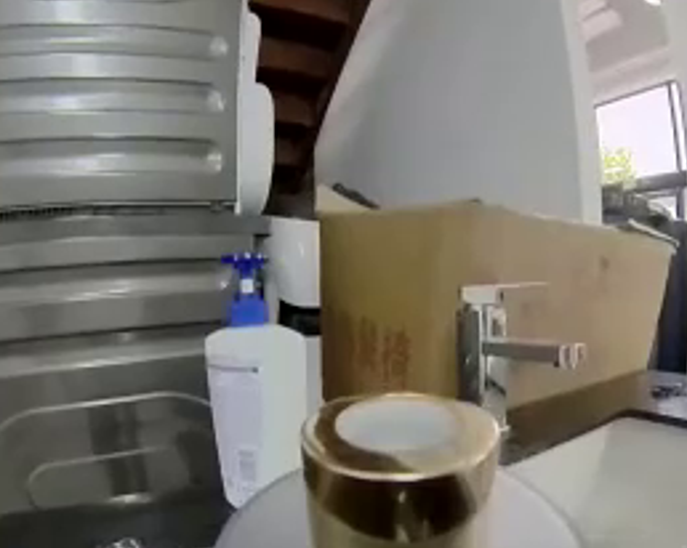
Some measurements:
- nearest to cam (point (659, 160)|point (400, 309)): Point (400, 309).
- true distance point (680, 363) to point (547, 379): 127.9 centimetres.
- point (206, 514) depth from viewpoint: 28.4 centimetres.
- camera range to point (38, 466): 47.4 centimetres.
